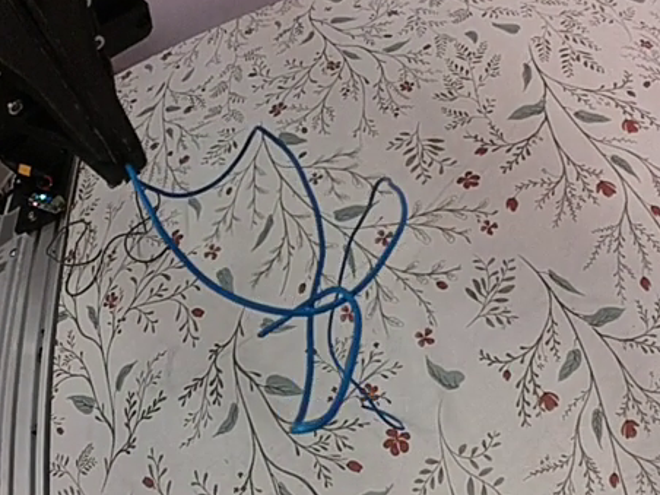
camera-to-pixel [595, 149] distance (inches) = 13.7
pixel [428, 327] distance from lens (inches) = 12.3
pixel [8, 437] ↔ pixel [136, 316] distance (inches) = 6.7
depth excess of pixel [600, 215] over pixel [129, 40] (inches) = 5.2
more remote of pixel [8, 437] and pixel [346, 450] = pixel [8, 437]
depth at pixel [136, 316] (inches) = 15.2
